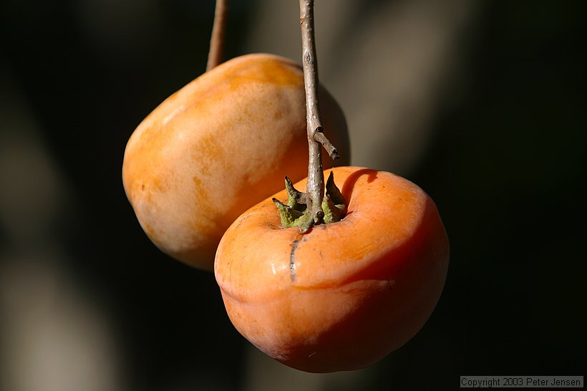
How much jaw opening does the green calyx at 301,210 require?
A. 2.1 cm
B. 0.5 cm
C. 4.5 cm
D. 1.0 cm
A
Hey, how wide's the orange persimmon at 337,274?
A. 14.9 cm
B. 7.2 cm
B
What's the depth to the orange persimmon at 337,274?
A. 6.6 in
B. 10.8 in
B
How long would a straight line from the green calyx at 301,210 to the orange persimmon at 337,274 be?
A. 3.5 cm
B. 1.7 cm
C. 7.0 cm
A
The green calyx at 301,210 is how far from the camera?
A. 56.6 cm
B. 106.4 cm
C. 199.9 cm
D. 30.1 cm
D
